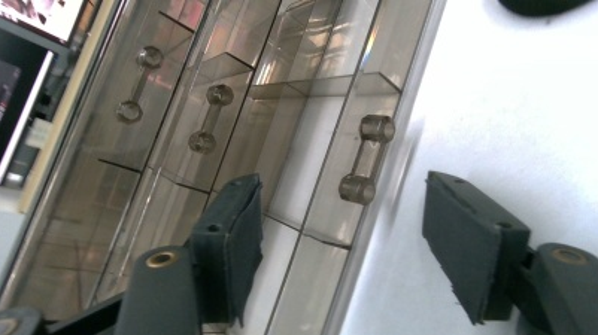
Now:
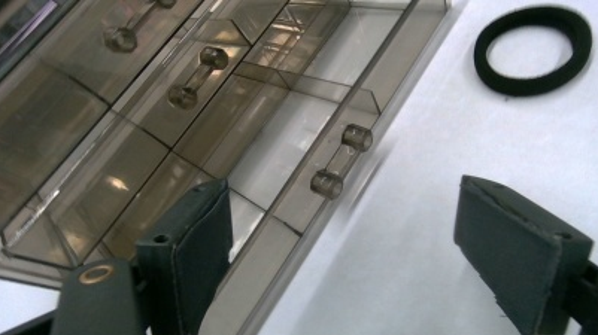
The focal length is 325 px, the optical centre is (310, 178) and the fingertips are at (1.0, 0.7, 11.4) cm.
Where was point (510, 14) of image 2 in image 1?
out of view
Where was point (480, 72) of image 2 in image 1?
[504, 1]
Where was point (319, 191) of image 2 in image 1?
[349, 199]
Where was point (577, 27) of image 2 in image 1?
out of view
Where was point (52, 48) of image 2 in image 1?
[80, 138]
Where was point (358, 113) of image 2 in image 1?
[372, 101]
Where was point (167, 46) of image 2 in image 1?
[175, 98]
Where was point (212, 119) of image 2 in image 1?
[239, 152]
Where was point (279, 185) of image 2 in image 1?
[308, 200]
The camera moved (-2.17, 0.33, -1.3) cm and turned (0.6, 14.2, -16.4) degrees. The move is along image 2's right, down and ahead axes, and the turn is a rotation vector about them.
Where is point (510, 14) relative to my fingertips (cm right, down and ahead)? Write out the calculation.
In image 1: out of view, so can't triangulate
Depth ~ 15.1 cm
Right of the camera ~ 9.4 cm
Down from the camera ~ -7.8 cm
Offset = (right, down, depth) - fingertips = (9.4, -7.8, 15.1) - (1.0, 0.7, 11.4) = (8.4, -8.5, 3.7) cm
Would closing now pinch that exact spot? no
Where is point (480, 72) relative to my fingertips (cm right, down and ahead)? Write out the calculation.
In image 1: (504, 1)
Lens distortion: small
Without the rotation = (504, 1) rotated by (-0.6, -14.2, 16.4) degrees = (442, 70)
Shift in x = 442 - 480 = -38 px
Pixels from centre = 442 - 310 = 132 px
Depth = (focal length * move right - pixels from centre * move ahead) / shift = (325 * (-2.17) - 132 * (-1.3)) / (-38) = (-705.25 - (-171.6)) / (-38) = -533.65 / (-38) = 14.0 cm
Right of the camera = (x - centre x) * depth / focal length = (480 - 310) * 14.0 / 325 = 7.3 cm
Down from the camera = (y - centre y) * depth / focal length = (72 - 178) * 14.0 / 325 = -4.6 cm
Offset = (right, down, depth) - fingertips = (7.3, -4.6, 14.0) - (1.0, 0.7, 11.4) = (6.3, -5.3, 2.6) cm
Would closing now pinch that exact spot? no
